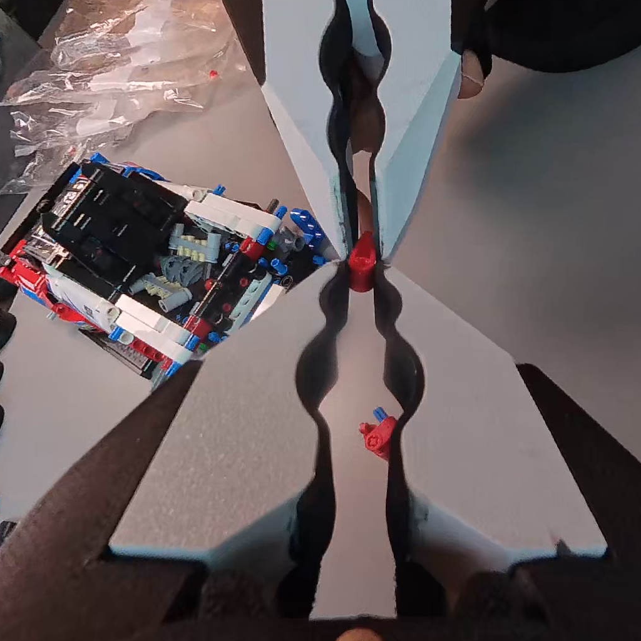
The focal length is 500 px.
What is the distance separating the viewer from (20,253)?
36.0 cm

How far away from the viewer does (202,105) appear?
0.464 m

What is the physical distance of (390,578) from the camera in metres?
0.180

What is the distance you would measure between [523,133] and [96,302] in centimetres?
24.9

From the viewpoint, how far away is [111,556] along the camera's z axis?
2.61 inches

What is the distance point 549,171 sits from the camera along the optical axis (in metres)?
0.228

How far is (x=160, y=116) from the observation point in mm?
516

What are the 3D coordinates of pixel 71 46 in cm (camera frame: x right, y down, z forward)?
(-24.7, -27.8, 53.4)

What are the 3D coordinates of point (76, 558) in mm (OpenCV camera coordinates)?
(-30, 30, 66)

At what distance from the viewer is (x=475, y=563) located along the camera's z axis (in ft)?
0.211

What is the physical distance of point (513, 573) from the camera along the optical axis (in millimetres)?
61

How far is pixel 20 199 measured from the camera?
60.4 centimetres

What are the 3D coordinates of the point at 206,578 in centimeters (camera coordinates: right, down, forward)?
(-1.4, 3.2, 6.4)
